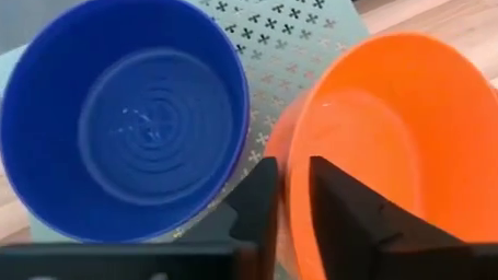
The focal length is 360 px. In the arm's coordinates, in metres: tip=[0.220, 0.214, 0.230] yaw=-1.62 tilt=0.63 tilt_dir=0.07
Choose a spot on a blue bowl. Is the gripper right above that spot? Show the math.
Blue bowl: pixel (125, 108)
Spot straight below the gripper: (297, 202)
Offset right in the image ~ -0.102 m
Offset up in the image ~ 0.051 m
Image right, in the arm's axes = (cos(yaw), sin(yaw)) = (cos(-1.62), sin(-1.62)) = (-0.049, -0.999)
Image up, in the arm's axes = (-sin(yaw), cos(yaw)) = (0.999, -0.049)
Move = offset right * image right + offset up * image up = -0.102 * (-0.049, -0.999) + 0.051 * (0.999, -0.049) = (0.056, 0.099) m
Goal = tip + move = (0.220, 0.214) + (0.056, 0.099) = (0.276, 0.313) m
Length of the move = sqrt(0.056**2 + 0.099**2) = 0.114 m
Lined up (within 0.02 m)? 0.114 >= 0.02, so no
